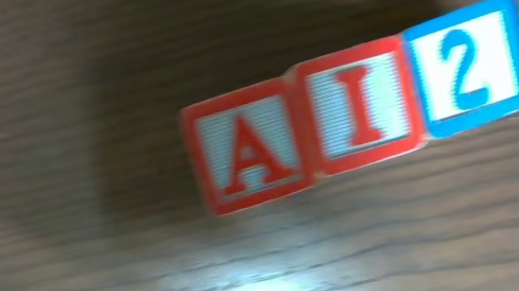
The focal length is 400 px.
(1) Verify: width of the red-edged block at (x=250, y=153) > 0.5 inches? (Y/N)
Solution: Y
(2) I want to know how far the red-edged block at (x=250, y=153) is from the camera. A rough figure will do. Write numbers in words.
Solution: four inches
